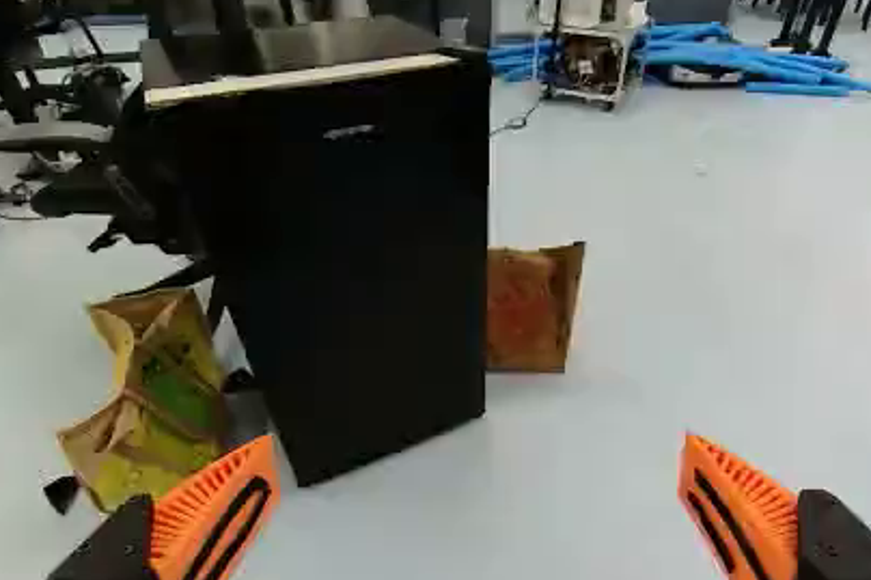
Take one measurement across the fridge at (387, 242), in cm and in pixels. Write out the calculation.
Real span ≈ 44.2 cm
Opposite edges: (215, 265), (487, 230)
Apparent span = √((487 − 215)² + (265 − 230)²) = 274 px
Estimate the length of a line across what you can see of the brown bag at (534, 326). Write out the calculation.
Real span ≈ 32.5 cm
Opposite edges: (534, 249), (534, 371)
Apparent span = 371 − 249 = 122 px
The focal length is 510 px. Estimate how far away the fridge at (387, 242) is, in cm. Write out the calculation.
Depth = focal length × real span / apparent span = 510 × 44.2 / 274 = 82.3 cm
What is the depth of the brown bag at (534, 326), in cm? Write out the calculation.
Depth = focal length × real span / apparent span = 510 × 32.5 / 122 = 135.9 cm
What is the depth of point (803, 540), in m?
0.122
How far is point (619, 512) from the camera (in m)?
1.077
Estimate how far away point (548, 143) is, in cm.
259.9
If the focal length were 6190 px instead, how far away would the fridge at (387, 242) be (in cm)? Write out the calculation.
Depth = focal length × real span / apparent span = 6190 × 44.2 / 274 = 998.5 cm
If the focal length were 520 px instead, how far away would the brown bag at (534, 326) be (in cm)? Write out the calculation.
Depth = focal length × real span / apparent span = 520 × 32.5 / 122 = 138.5 cm
